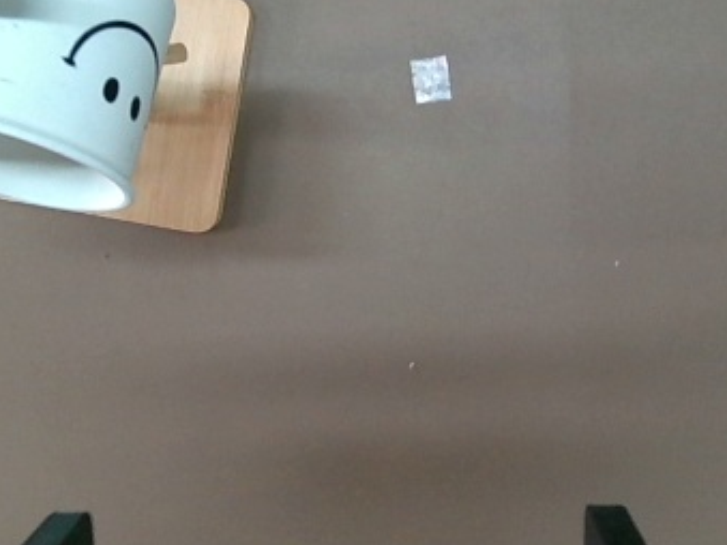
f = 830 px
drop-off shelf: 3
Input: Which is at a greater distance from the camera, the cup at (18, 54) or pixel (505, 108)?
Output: pixel (505, 108)
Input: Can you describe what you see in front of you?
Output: I see a brown surface with a pale cup with a simple face drawn on it over a wooden board at the upper left, a small shiny square near the top, and two dark gripper tips at the bottom edge.
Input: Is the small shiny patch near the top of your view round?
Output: No, the small shiny patch is roughly square, not round.
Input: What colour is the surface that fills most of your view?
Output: The surface is brown.
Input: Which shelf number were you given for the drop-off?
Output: The drop-off shelf is number 3.
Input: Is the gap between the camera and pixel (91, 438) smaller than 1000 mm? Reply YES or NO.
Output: YES
